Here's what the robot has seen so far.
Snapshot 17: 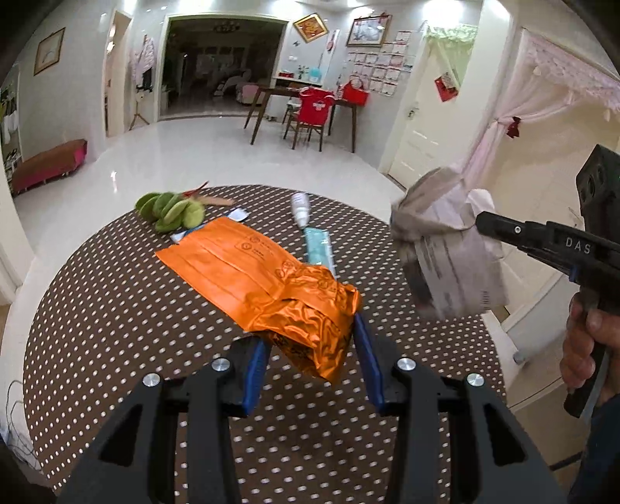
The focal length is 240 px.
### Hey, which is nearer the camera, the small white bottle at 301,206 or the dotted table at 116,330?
the dotted table

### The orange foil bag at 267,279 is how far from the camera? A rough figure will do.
0.11 m

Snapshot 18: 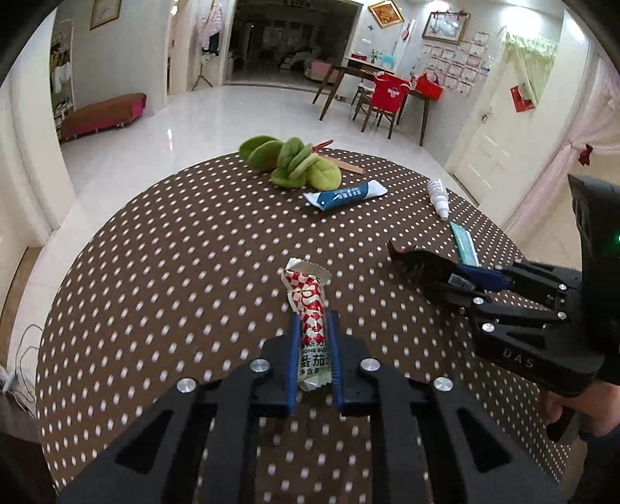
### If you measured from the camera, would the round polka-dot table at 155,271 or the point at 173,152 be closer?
the round polka-dot table at 155,271

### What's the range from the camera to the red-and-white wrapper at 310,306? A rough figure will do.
0.13 m

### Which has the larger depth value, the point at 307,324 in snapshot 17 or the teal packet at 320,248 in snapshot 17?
the teal packet at 320,248 in snapshot 17

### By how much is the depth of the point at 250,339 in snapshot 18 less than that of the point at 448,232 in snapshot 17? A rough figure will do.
0.02 m

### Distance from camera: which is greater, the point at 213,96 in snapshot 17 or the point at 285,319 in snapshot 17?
the point at 213,96 in snapshot 17

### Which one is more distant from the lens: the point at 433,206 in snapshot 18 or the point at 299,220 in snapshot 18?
the point at 433,206 in snapshot 18

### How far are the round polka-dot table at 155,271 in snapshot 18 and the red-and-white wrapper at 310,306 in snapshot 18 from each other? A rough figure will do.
0.11 m

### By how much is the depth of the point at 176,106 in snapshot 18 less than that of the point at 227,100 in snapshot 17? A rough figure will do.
2.00 m

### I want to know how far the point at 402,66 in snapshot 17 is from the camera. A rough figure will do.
2.03 m

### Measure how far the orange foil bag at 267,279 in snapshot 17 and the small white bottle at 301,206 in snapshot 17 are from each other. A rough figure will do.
0.23 m

